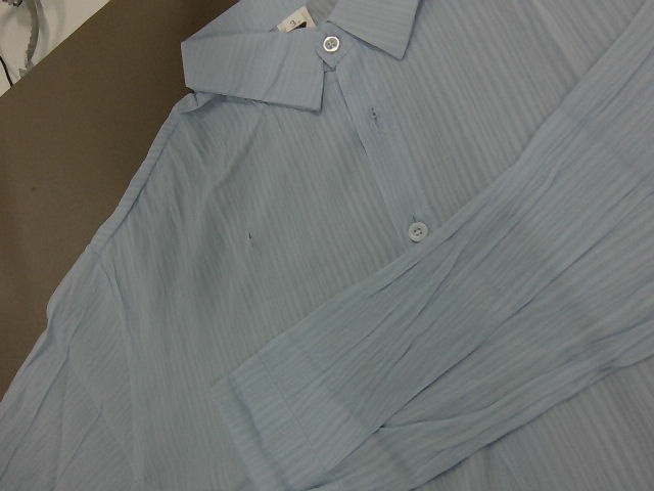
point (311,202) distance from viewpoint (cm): 33.1
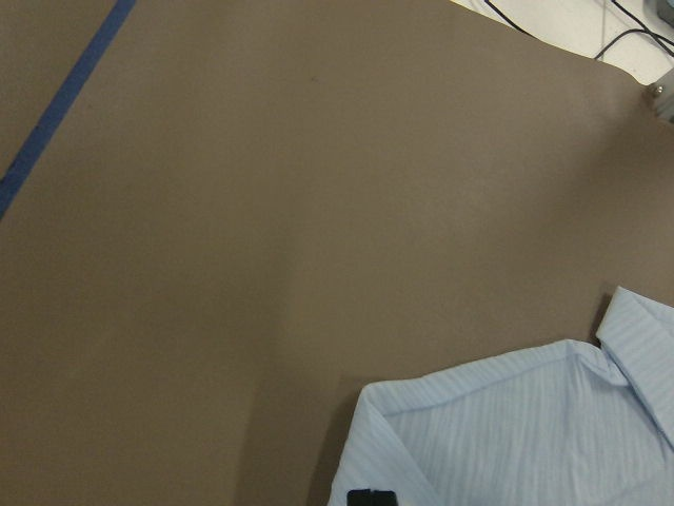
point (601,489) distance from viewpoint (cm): 25.9
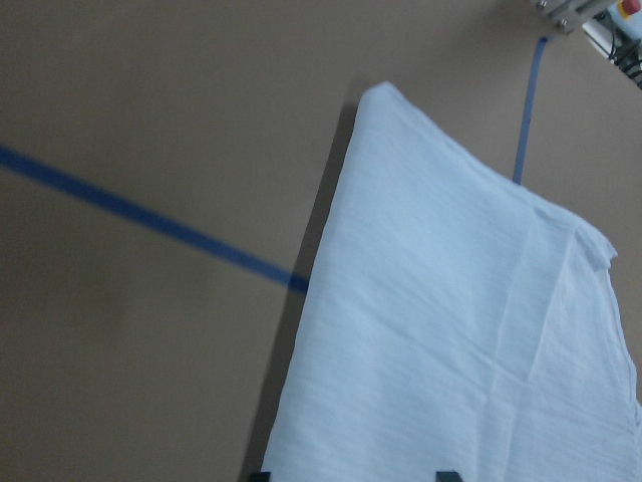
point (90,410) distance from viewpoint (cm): 21.9
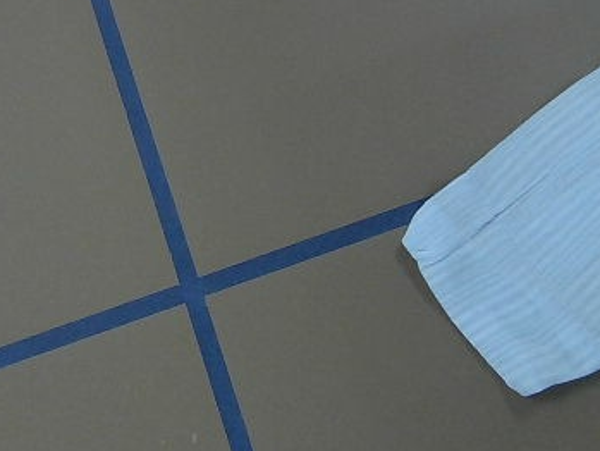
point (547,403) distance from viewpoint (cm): 39.1
